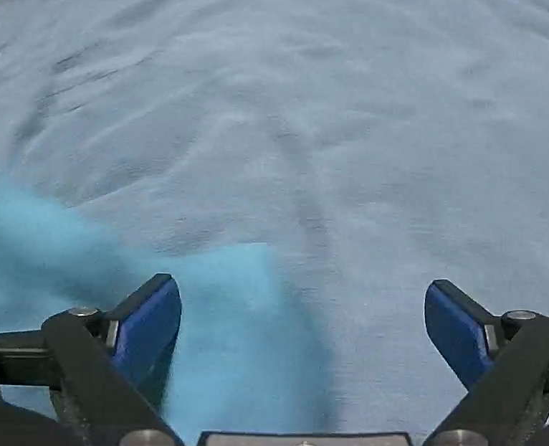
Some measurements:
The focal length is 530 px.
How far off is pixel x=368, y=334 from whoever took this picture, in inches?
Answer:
11.0in
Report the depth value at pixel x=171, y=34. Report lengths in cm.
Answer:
64.0cm
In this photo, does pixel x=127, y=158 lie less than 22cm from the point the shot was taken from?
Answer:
no
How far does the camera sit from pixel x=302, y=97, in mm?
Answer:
408mm
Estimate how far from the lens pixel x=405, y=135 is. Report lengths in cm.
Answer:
36.8cm
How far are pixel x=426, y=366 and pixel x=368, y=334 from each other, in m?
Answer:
0.036m
